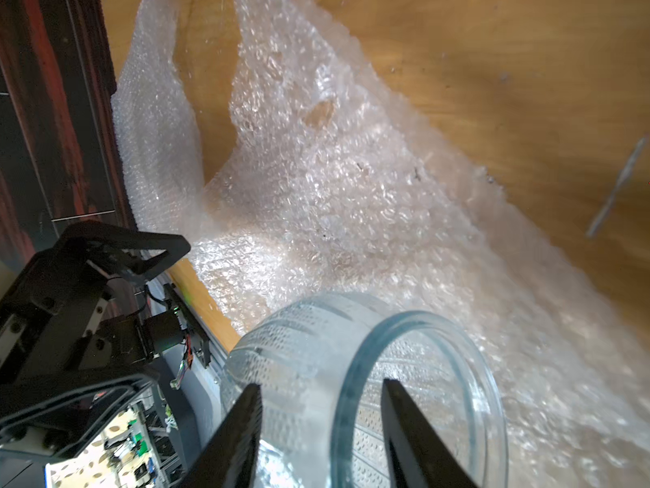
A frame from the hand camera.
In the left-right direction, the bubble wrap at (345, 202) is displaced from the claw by 0.018 metres to the right.
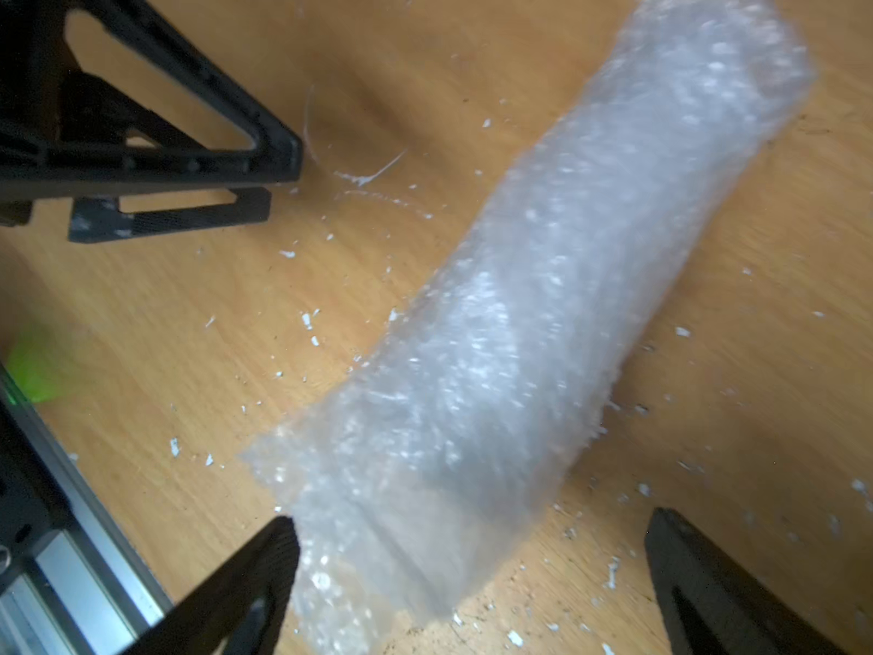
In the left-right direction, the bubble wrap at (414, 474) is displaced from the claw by 0.018 metres to the left.
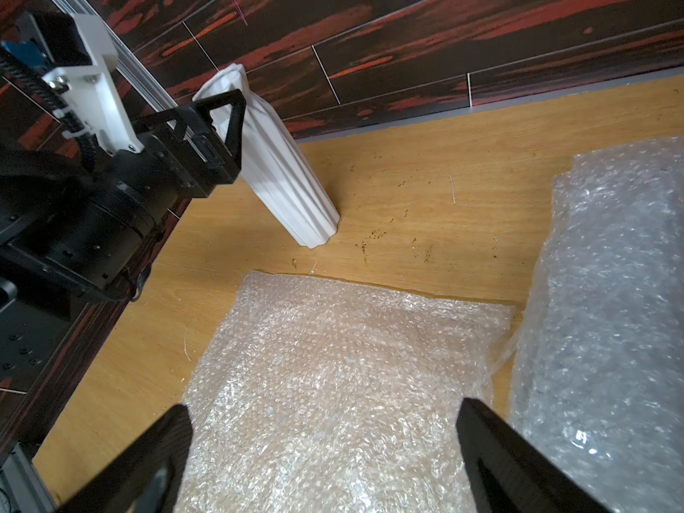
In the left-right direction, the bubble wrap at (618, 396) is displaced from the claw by 0.164 metres to the right.
